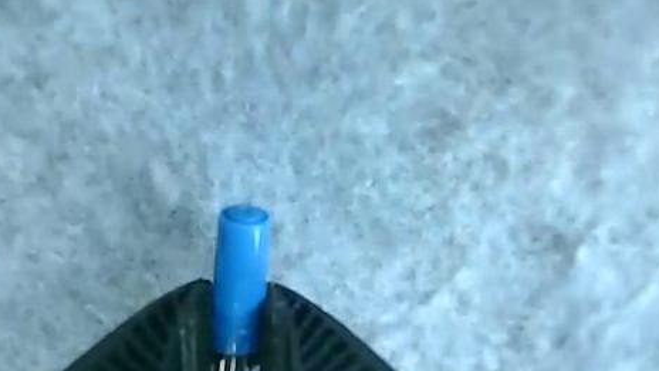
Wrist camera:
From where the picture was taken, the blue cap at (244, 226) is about 11 cm away.
